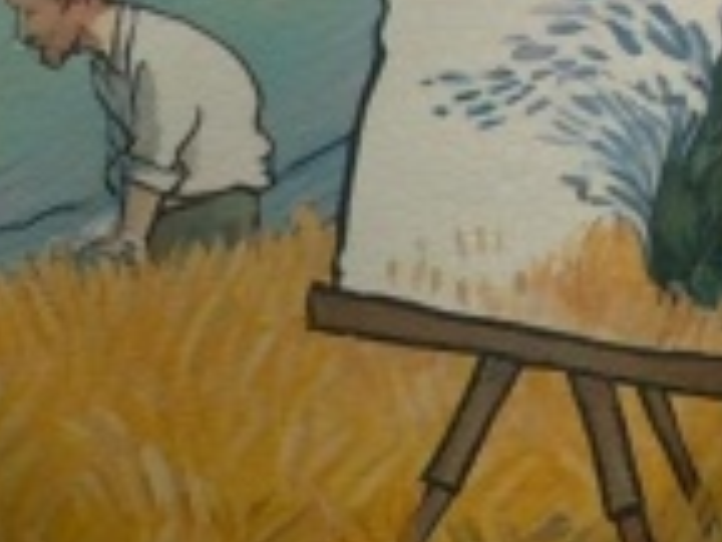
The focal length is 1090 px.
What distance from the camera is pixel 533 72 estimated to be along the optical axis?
0.083 m

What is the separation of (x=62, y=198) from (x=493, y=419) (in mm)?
36

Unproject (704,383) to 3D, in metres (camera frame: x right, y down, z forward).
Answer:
(0.025, 0.008, 0.084)

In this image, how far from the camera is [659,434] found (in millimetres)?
84

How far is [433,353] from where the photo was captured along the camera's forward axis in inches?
3.24

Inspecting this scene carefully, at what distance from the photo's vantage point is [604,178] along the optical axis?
83mm

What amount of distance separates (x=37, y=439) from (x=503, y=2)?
1.89 inches

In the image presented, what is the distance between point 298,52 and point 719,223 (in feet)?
0.112

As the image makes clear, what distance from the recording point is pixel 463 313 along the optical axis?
8.3 cm

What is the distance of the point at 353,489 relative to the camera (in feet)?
0.269

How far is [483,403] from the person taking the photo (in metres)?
0.083

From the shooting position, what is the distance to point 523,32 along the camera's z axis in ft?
0.272

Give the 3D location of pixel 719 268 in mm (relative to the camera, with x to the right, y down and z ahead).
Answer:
(27, 0, 84)

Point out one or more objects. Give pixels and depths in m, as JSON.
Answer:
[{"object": "wheat field", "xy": [253, 338], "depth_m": 0.081}]

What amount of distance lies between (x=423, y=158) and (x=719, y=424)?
1.16 inches
